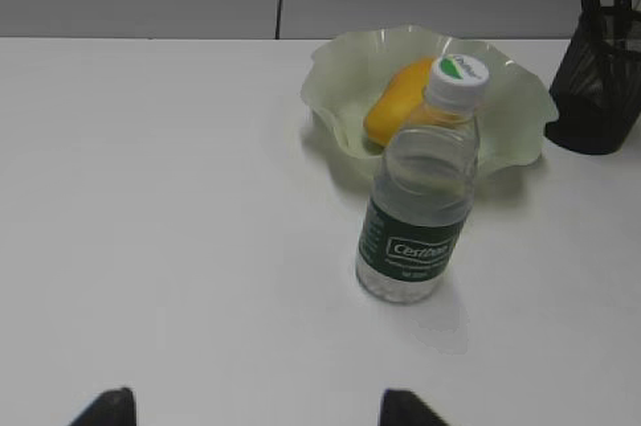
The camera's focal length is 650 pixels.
A grasp on the bottle at pixel (x=421, y=196) requires a jaw opening of about 0.06m.
